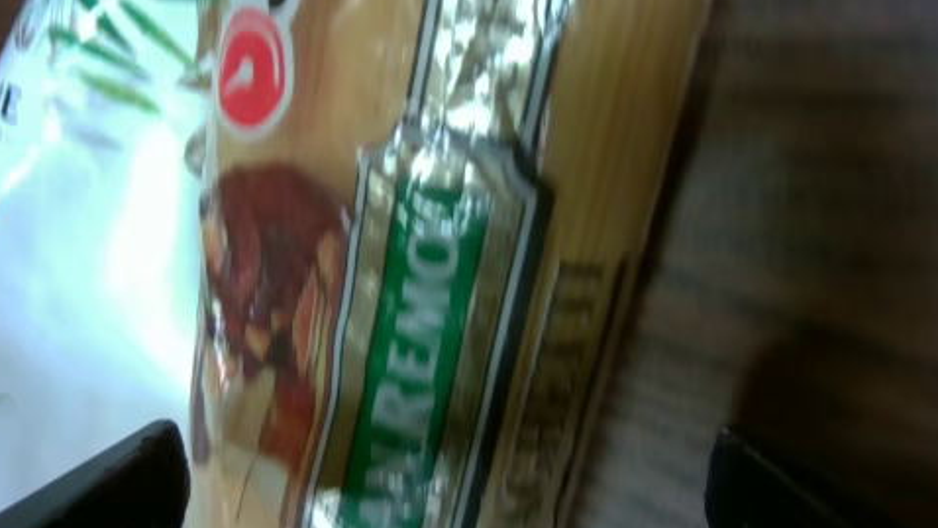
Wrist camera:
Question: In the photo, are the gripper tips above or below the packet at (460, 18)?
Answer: Below.

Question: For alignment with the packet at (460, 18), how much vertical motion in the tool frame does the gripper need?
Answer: 6.1 cm up.

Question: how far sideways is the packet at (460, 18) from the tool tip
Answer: 0.2 cm right.

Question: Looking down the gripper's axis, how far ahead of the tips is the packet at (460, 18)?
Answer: 1.4 cm.

